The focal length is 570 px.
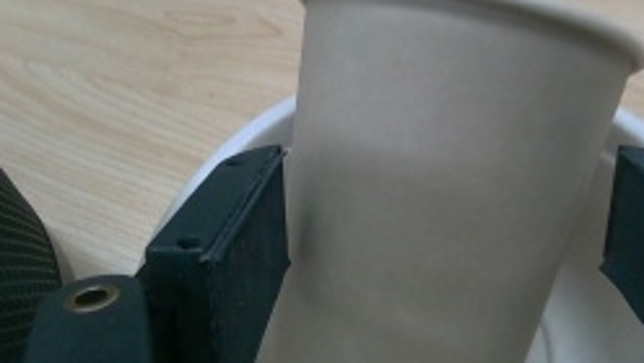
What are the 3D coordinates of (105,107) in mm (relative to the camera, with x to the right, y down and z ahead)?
(-87, -31, 242)

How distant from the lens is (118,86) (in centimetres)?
24.9

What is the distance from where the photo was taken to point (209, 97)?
237mm

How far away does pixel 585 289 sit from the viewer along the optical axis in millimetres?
153

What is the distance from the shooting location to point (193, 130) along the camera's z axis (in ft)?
0.742

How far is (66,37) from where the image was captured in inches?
10.87

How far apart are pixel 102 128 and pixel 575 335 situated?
0.616 ft

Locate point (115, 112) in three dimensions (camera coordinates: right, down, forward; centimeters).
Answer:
(-8.2, -2.8, 23.9)

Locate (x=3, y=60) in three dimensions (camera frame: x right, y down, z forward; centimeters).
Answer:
(-14.2, -5.5, 27.2)

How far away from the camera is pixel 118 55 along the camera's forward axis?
26.2 centimetres

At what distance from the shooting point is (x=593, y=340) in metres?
0.149

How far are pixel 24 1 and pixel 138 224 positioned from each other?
0.170 m

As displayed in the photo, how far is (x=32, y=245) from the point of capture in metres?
0.168

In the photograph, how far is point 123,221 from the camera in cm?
20.4
